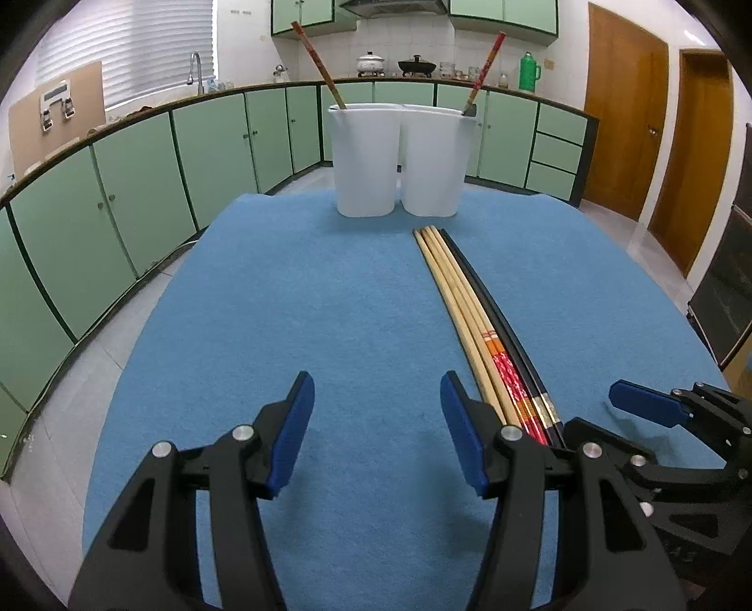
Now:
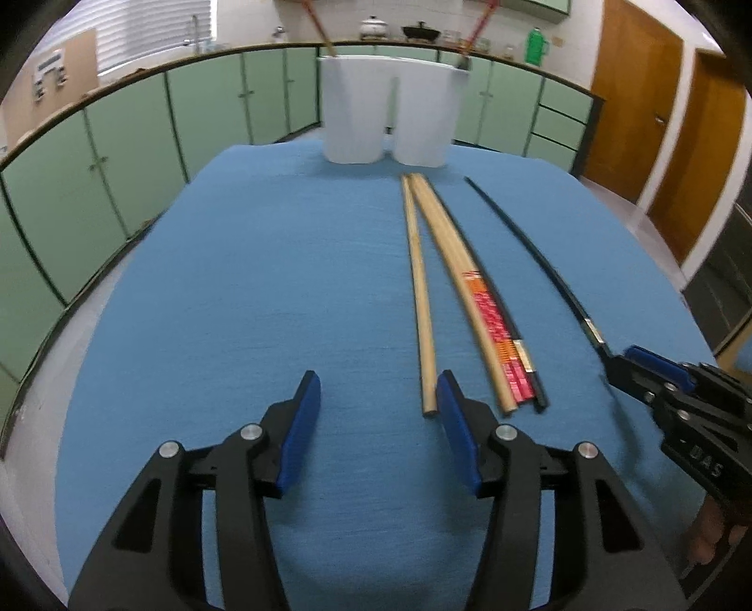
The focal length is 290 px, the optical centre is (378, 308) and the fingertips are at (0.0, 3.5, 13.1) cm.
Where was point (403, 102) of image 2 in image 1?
[412, 151]
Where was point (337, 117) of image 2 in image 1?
[349, 169]
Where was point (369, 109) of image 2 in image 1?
[380, 160]
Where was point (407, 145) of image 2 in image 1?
[419, 196]
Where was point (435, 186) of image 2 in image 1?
[453, 240]
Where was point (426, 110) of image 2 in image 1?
[436, 159]
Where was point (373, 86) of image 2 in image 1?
[383, 137]
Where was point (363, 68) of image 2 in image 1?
[372, 119]
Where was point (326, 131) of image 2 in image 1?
[335, 179]
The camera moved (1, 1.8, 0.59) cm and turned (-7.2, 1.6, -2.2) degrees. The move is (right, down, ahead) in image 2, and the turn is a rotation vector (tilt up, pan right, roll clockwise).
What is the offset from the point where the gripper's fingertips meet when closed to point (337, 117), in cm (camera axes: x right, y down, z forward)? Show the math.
Same point in image 1: (349, 169)
Lens distortion: too large to triangulate
Depth by eye ≈ 23.9 cm
Right of the camera ≈ -4.0 cm
Down from the camera ≈ -18.8 cm
From the fingertips = (right, down, depth) - fingertips = (-4.0, -18.8, 23.9) - (0.0, 3.5, 13.1) = (-4.0, -22.3, 10.8) cm
If I closed now, would that point be between the fingertips? no
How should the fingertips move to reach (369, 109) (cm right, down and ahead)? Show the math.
Same point in image 1: (380, 160)
Lens distortion: too large to triangulate
Depth by eye ≈ 23.4 cm
Right of the camera ≈ -0.8 cm
Down from the camera ≈ -19.4 cm
From the fingertips = (right, down, depth) - fingertips = (-0.8, -19.4, 23.4) - (0.0, 3.5, 13.1) = (-0.8, -22.9, 10.3) cm
If I closed now, would that point be between the fingertips? no
